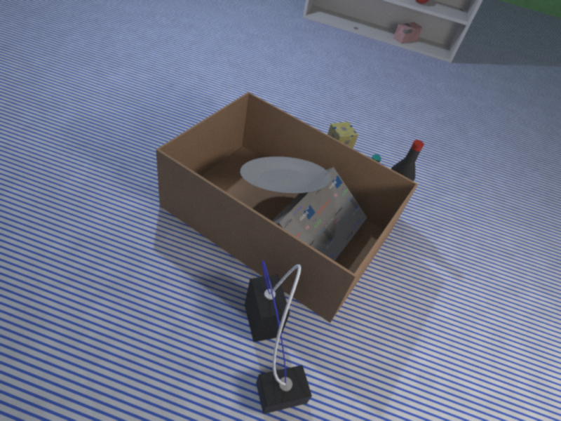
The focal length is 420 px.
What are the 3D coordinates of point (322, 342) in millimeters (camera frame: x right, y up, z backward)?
(106, -329, -1047)

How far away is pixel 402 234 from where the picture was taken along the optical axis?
4.398ft

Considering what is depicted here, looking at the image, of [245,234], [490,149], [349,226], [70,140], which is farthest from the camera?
[490,149]

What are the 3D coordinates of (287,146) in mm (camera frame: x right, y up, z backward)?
(22, 210, -1369)

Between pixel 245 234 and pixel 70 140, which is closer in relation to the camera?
pixel 245 234

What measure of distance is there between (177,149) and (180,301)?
1.357ft

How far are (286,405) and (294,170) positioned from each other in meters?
0.657

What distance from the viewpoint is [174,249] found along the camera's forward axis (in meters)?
1.156

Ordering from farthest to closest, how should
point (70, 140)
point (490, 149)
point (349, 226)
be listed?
point (490, 149), point (70, 140), point (349, 226)

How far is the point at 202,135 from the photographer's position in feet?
4.048

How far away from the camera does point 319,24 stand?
2284mm

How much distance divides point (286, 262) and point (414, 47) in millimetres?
1728

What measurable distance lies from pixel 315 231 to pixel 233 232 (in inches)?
8.74

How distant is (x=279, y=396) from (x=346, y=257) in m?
0.473

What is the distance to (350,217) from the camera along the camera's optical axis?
4.068 ft

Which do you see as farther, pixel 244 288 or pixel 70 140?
pixel 70 140

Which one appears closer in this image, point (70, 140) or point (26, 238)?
point (26, 238)

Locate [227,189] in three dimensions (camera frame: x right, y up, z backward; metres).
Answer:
(-0.169, 0.068, -1.339)

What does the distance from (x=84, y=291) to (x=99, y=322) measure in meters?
0.096

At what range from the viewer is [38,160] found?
129.0 centimetres

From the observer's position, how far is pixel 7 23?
5.807 ft

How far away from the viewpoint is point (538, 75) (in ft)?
7.612

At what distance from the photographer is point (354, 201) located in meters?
1.268
